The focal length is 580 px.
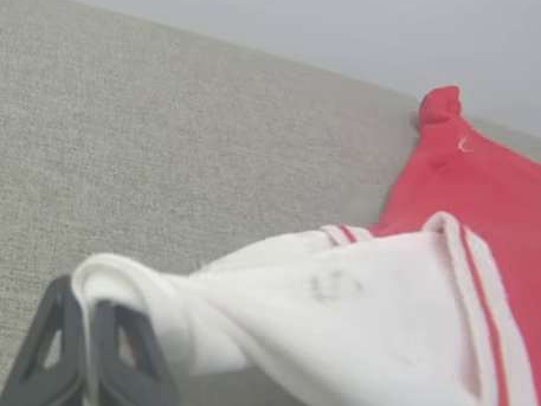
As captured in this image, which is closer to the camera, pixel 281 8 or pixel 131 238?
pixel 131 238

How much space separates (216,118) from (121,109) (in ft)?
0.175

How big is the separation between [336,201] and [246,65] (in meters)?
0.148

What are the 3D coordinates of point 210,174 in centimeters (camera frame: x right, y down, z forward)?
(-2.7, -1.4, 26.9)

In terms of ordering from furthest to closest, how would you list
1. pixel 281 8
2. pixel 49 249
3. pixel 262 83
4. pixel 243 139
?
pixel 281 8 → pixel 262 83 → pixel 243 139 → pixel 49 249

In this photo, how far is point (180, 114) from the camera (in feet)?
0.998

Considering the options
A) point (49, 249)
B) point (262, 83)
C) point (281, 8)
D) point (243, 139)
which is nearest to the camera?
point (49, 249)

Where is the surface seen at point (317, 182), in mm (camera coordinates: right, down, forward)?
(21, -10, 301)

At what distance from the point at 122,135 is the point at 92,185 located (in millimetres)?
45

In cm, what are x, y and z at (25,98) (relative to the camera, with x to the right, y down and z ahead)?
(-11.3, -5.0, 25.8)

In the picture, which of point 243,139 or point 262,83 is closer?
point 243,139

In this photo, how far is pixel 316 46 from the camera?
25.24 inches

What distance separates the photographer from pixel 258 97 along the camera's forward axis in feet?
1.181

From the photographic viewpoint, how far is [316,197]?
28.9 cm

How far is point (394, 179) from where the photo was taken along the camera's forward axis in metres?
0.336

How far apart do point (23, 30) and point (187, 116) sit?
112 millimetres

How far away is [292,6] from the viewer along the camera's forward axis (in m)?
0.610

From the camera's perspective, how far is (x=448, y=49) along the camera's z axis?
67.8 cm

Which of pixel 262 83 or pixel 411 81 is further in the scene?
pixel 411 81

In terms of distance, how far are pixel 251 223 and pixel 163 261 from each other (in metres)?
0.052

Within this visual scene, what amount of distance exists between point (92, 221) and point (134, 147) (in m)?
0.060

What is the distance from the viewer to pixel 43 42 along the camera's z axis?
314mm

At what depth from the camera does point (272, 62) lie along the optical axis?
42.2 centimetres
